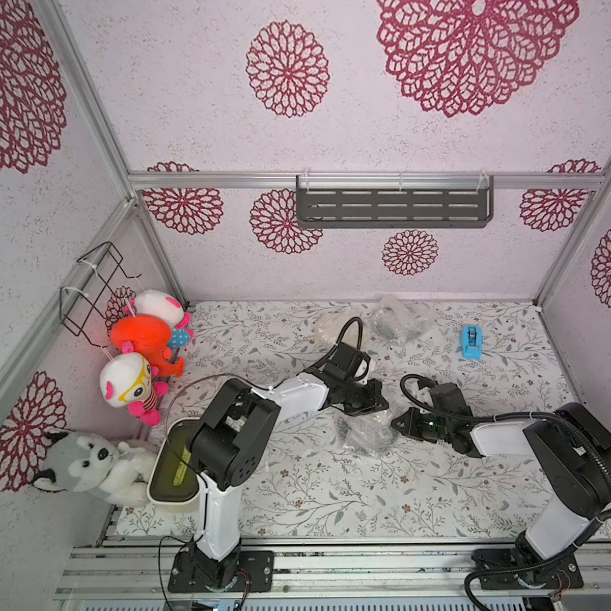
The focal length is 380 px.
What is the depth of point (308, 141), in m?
0.89
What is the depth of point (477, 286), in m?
1.26
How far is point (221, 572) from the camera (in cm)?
65.7
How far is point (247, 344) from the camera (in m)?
1.14
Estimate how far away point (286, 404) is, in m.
0.60
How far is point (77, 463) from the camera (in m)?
0.70
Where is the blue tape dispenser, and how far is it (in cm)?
(472, 336), 109.8 cm
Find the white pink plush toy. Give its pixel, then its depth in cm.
(162, 305), 96.3 cm
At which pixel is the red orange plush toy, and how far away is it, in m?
(145, 335), 0.904 m
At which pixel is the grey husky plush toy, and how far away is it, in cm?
(120, 474), 77.9 cm
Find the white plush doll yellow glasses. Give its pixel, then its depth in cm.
(126, 380), 81.6 cm
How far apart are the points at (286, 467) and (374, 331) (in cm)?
46.9
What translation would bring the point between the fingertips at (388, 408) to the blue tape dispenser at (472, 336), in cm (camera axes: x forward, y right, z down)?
16.5, 26.1, -17.6
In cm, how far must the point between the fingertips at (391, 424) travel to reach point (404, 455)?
8.2
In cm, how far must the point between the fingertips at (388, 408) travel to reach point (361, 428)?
8.8
